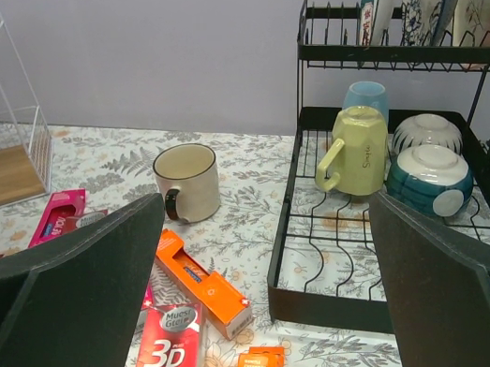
Could you tell me how far to the left or right the tooth-marked red carton located at x=172, y=332 is from the fingers? Roughly is fine.
Left 0.09 m

Could you tell me how far to the left or right the black dish rack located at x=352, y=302 is from the fingers? Roughly is fine.
Right 0.08 m

Could you tell me how far to the left or right the cream mug located at x=184, y=185 is from the fingers? Roughly is fine.
Left 0.11 m

Check the distance from my fingertips to the orange carton located at x=262, y=360. Roughly is fine.
Approximately 0.26 m

Would the gripper still be short of the black dish rack after advancing 0.08 m in the direction it points? True or false?
False

How far is the cream mug located at x=184, y=185 from me, looking through this camera? Roughly is fine.
Approximately 0.49 m

What's the depth to the tooth-marked red carton located at x=172, y=332? Roughly is fine.
Approximately 0.36 m

